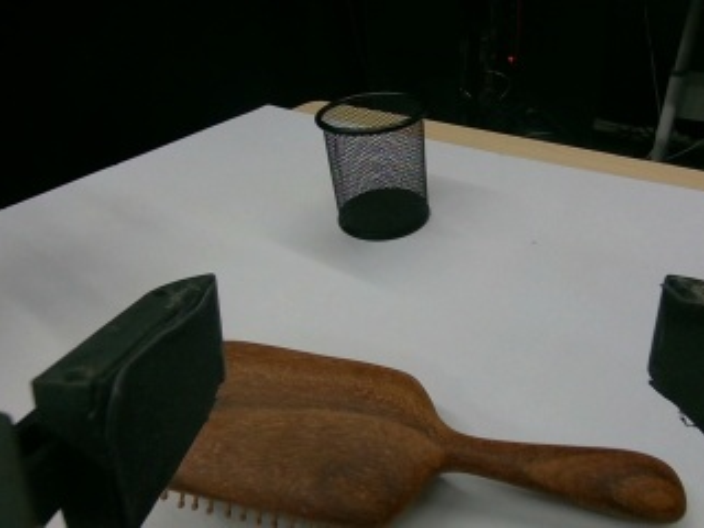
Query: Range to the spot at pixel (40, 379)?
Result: Approximately 59 mm.
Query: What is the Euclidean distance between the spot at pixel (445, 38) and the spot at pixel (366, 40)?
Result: Straight line: 308 mm.
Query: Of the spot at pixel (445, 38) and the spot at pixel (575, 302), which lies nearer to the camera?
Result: The spot at pixel (575, 302), I think.
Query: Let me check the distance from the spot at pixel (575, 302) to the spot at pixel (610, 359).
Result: The distance is about 51 mm.
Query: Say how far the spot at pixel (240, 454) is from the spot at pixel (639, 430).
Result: Around 195 mm.
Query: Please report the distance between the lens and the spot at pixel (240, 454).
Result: Depth: 211 mm.
